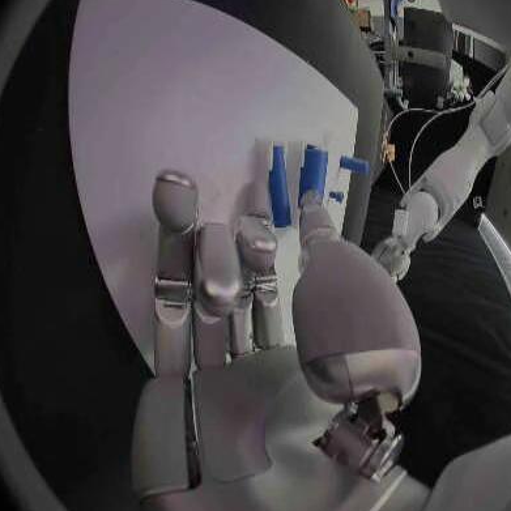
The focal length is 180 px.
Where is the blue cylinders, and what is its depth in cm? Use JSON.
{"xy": [313, 173], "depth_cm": 14.0}
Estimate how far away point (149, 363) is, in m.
0.083
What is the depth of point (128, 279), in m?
0.069
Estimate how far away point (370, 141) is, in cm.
42.1
